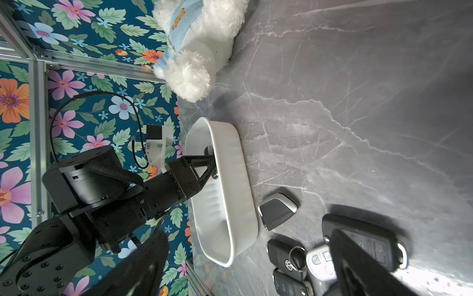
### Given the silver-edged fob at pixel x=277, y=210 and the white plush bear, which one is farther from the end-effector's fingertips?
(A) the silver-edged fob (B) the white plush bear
B

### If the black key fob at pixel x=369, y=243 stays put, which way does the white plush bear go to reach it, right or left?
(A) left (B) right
B

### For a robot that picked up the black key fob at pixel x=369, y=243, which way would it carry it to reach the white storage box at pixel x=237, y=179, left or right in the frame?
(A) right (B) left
B

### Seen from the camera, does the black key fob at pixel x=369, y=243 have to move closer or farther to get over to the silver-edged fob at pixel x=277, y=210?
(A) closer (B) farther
B

